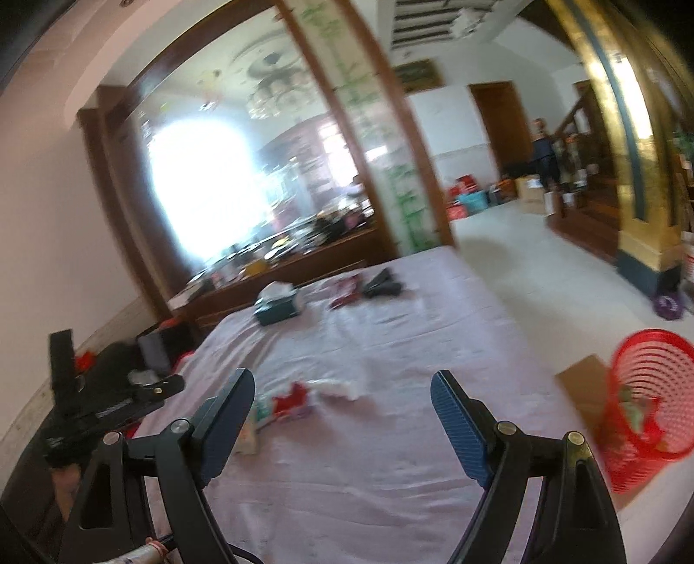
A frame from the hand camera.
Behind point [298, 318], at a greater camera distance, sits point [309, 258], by 12.3 in.
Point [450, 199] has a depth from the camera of 150.4 in.
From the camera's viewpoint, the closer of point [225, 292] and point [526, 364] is point [526, 364].
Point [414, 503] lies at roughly 8.2 in from the camera.
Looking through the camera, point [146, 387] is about 7.2 in away.
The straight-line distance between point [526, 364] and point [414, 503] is 9.2 in.
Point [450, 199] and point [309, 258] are 143.4 in apart.
